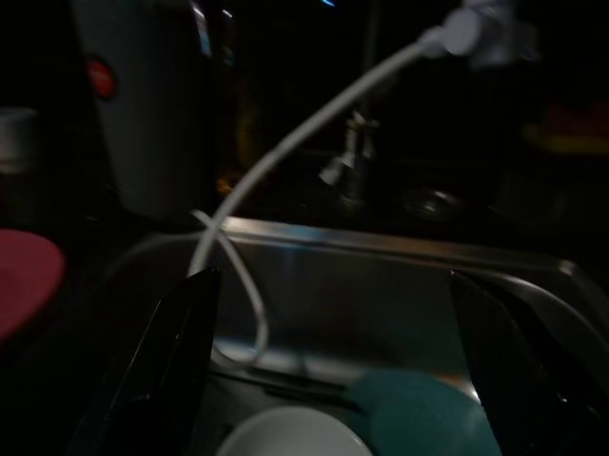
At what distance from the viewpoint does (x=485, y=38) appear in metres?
0.26

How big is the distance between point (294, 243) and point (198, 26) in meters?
0.25

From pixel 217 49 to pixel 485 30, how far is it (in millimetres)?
281

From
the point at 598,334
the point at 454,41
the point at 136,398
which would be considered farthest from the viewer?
the point at 598,334

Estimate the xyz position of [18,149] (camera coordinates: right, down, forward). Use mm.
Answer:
(-403, -106, 533)

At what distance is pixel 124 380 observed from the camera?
0.06 m

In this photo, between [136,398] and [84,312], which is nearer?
[136,398]

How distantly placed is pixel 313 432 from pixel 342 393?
0.11m

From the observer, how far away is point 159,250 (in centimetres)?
45.8

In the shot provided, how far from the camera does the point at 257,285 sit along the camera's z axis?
1.568 ft

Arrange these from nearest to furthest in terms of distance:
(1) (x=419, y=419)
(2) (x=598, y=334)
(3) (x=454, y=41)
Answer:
(3) (x=454, y=41), (2) (x=598, y=334), (1) (x=419, y=419)

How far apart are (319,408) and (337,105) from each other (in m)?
0.35

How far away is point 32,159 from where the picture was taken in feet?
1.81

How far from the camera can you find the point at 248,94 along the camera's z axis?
440 mm

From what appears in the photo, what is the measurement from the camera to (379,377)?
0.48 meters

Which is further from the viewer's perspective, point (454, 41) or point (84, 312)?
point (84, 312)

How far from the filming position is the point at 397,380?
482mm

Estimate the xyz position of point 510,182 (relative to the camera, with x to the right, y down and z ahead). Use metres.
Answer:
(0.244, -0.050, 0.451)

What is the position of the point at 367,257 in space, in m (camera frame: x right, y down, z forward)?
(0.074, 0.039, 0.450)

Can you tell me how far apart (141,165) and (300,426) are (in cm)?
32.4

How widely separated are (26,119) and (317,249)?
1.475 feet

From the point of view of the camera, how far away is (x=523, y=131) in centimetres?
43.9

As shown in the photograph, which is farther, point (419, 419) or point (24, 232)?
point (419, 419)
